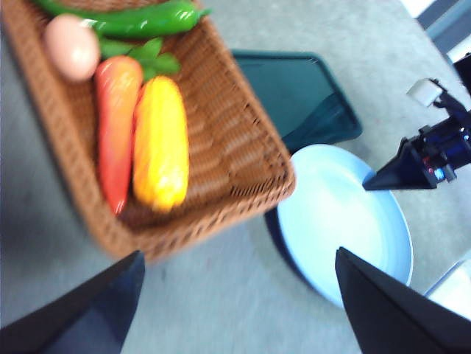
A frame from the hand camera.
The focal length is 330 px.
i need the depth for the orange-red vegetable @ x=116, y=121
I'd estimate 29 centimetres.
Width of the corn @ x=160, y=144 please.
My estimate is 5 centimetres.
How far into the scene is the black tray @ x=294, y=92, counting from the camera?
Maybe 51 centimetres.
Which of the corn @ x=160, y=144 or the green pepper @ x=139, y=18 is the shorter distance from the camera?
The nearer one is the corn.
